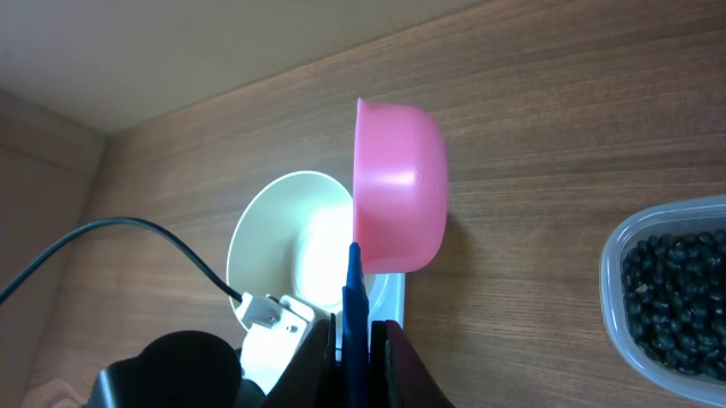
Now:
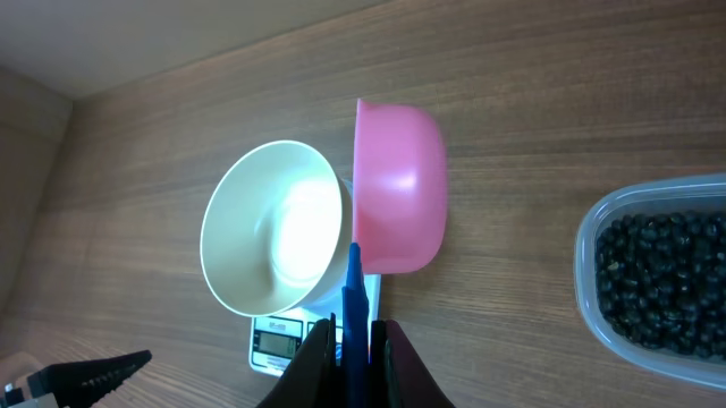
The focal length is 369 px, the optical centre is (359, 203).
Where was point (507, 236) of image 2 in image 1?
[530, 258]
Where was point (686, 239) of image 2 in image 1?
[718, 260]
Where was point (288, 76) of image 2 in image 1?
[307, 106]
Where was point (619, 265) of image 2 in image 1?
[648, 287]
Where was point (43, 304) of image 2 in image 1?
[78, 331]
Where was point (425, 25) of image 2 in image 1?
[439, 52]
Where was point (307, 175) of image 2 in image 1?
[328, 203]
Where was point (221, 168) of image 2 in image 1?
[245, 196]
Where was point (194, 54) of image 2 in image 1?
[218, 88]
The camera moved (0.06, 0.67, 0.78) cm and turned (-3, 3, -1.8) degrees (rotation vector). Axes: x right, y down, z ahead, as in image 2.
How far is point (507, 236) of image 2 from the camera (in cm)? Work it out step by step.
In image 1: (530, 258)
Lens distortion: small
With the camera's turn undone = (530, 258) rotated by (3, -3, 1.8) degrees = (505, 242)
Parallax in y = 242 - 236 = 6 px, too small to triangulate
Depth ≈ 33.7 cm
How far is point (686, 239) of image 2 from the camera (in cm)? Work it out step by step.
In image 1: (718, 260)
Lens distortion: small
With the camera's turn undone = (718, 260) rotated by (3, -3, 1.8) degrees = (678, 248)
Parallax in y = 248 - 239 = 9 px, too small to triangulate
Depth ≈ 23.6 cm
